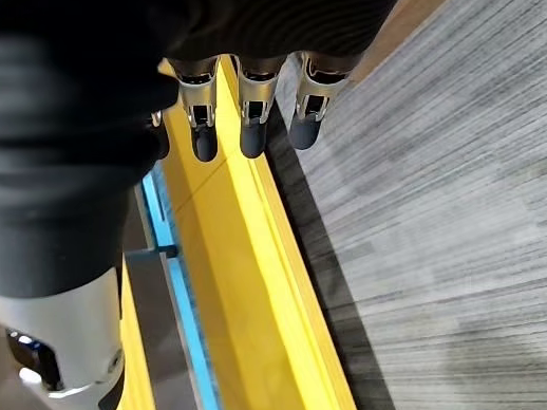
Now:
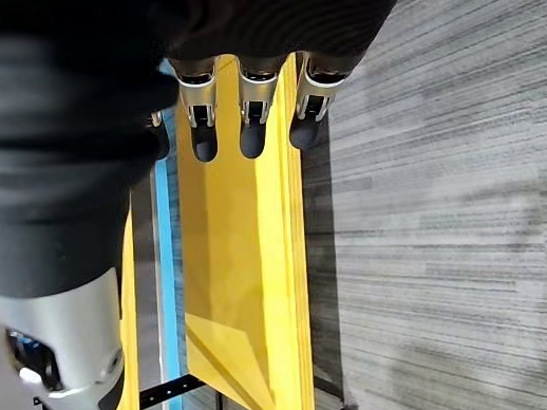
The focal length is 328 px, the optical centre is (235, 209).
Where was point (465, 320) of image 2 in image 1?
[518, 371]
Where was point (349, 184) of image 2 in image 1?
[351, 252]
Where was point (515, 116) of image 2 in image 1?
[482, 160]
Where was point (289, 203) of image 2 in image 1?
[299, 290]
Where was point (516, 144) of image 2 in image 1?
[493, 184]
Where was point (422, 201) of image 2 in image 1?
[428, 255]
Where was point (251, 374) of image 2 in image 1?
out of view
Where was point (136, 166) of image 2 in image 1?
on the gripper
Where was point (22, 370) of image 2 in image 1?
on the gripper
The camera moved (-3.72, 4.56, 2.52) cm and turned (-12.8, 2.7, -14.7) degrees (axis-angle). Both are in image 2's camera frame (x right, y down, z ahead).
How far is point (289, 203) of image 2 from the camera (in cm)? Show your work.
Match in image 1: (299, 290)
Lens distortion: small
With the camera's turn undone = (299, 290) rotated by (12.8, -2.7, 14.7) degrees = (269, 227)
Parallax in y = 227 - 203 = 24 px
Pixels from centre = 227 - 209 = 18 px
Depth = (focal length * move down - pixels from centre * move ahead) / parallax = (328 * 4.56 - 18 * 2.52) / 24 = (1495.68 - 45.36) / 24 = 1450.32 / 24 = 60.4 cm
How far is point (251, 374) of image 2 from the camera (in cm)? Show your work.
Match in image 1: out of view, so can't triangulate
Estimated depth ~ 72.5 cm
